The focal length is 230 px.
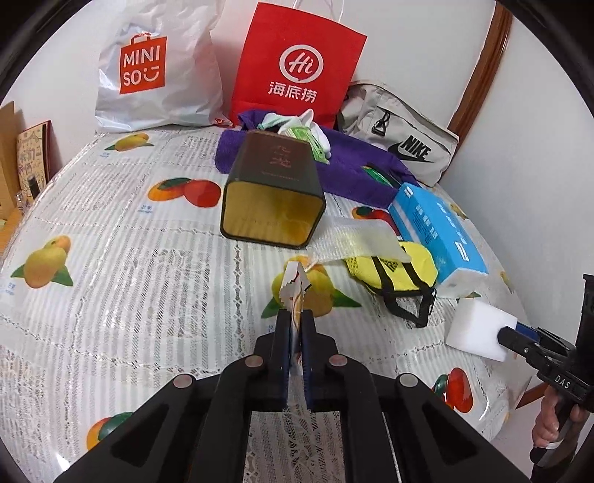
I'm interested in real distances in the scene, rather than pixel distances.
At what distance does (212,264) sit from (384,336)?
156 millimetres

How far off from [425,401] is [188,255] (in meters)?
0.18

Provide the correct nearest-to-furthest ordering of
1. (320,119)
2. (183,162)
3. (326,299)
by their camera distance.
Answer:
1. (326,299)
2. (183,162)
3. (320,119)

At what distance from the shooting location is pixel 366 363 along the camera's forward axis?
0.510 ft

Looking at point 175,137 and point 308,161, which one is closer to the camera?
point 308,161

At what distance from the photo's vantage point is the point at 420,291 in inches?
7.62

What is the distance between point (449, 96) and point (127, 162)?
906mm

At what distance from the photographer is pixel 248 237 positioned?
20.1cm

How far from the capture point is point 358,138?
1.490ft

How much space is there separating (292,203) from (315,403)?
143 millimetres

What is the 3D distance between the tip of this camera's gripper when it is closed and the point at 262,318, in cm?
3.6

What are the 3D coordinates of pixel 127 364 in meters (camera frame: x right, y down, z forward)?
(-0.105, 0.067, 0.104)

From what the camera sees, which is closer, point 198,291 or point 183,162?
point 198,291

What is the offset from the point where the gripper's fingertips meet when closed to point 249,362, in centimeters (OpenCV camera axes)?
(-1.6, 0.4, -5.3)

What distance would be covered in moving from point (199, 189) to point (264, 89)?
0.28 m

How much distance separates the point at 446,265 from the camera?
0.673 feet

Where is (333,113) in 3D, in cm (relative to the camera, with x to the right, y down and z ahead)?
(8.7, -31.3, 41.7)

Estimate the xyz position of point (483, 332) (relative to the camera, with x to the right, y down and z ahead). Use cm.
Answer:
(17.8, 6.9, 15.0)

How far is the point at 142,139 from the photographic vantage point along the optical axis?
275mm

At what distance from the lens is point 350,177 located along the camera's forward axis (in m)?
0.29

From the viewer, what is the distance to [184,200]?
0.21 metres

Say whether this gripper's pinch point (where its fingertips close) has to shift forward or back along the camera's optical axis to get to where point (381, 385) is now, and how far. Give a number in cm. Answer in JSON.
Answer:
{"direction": "back", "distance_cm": 6.2}

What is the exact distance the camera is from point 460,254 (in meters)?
0.20

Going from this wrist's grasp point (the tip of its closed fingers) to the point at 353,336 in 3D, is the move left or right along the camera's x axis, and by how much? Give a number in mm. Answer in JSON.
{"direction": "right", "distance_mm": 48}

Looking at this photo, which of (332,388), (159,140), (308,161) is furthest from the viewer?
(159,140)

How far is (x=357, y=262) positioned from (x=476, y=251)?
0.19 meters

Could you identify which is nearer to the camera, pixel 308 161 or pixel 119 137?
pixel 308 161
